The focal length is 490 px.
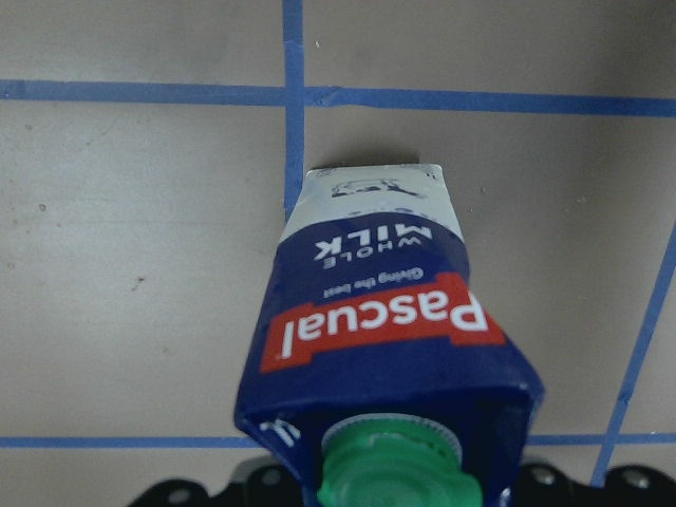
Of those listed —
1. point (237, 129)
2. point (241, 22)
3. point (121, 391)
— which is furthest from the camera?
point (121, 391)

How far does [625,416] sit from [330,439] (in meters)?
0.338

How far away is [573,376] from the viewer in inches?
13.55

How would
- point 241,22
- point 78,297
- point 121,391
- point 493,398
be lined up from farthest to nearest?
point 121,391, point 78,297, point 241,22, point 493,398

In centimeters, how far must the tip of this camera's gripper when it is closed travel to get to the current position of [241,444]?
22.6

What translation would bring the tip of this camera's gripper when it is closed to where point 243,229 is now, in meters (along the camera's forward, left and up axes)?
(0.130, 0.069, 0.072)

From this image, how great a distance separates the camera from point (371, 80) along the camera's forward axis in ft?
0.853

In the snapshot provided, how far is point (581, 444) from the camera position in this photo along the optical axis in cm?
36.9

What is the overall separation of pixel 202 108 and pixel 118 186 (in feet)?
0.218

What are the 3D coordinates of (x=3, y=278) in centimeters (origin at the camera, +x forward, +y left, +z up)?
(29.7, 20.4, -1.5)

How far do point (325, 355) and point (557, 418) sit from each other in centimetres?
30.6

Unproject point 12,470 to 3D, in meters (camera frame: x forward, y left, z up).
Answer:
(0.357, 0.241, -0.159)

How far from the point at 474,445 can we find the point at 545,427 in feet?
0.951

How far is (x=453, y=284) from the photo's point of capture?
0.444ft

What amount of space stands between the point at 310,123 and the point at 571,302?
20.4cm

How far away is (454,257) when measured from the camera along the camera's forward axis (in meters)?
0.157

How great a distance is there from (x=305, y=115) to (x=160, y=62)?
0.079m

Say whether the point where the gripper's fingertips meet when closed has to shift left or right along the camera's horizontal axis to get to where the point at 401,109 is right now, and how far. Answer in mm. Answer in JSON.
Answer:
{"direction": "right", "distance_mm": 22}

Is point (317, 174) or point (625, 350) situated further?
point (625, 350)

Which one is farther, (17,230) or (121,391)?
(121,391)

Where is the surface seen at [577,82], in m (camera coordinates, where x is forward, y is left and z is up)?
(0.265, -0.128, 0.092)

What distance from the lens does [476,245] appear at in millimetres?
301

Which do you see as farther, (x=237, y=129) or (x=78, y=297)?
(x=78, y=297)

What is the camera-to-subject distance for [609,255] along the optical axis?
1.008 ft

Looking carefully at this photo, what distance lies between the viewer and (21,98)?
0.841ft

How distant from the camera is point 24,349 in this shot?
31.7 centimetres

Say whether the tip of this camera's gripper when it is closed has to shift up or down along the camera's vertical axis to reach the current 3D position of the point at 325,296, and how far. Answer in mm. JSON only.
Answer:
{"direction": "up", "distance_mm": 46}
